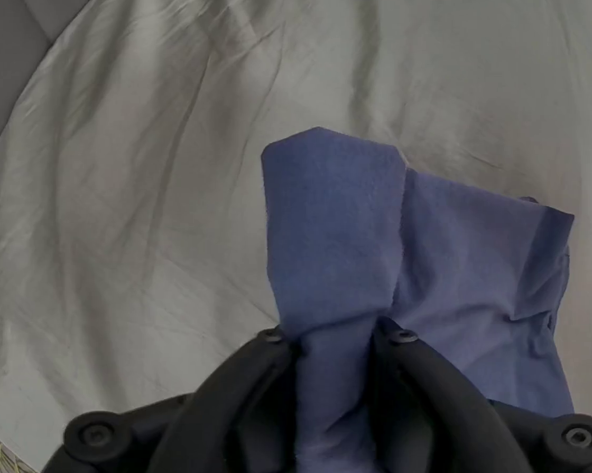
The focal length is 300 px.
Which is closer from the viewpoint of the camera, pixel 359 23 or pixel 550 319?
pixel 550 319

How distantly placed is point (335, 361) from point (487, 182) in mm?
176

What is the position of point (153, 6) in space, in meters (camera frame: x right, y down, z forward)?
(-0.137, -0.193, 0.193)

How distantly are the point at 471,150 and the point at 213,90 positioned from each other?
193mm

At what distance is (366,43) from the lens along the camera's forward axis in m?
0.20

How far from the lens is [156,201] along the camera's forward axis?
0.564 ft

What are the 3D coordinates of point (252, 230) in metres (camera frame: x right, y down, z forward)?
(-0.025, -0.003, 0.174)

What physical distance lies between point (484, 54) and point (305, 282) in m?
0.27

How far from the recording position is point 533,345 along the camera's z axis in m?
0.16

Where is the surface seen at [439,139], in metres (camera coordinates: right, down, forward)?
(0.102, -0.068, 0.189)

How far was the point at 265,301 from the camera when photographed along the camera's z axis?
0.555 ft

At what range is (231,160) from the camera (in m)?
0.18

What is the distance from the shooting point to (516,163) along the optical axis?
19.1 cm

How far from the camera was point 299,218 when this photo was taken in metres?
0.10

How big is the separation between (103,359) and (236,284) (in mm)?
103

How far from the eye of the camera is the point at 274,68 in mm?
189

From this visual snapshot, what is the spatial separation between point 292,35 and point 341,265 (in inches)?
7.44

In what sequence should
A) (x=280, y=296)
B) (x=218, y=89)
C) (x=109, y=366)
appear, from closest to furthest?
(x=280, y=296), (x=109, y=366), (x=218, y=89)

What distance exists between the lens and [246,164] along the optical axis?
0.588ft

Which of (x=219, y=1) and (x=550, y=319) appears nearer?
(x=550, y=319)

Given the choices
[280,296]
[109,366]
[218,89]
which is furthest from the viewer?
[218,89]

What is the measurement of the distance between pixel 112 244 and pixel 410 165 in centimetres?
19.9

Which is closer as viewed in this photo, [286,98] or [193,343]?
[193,343]
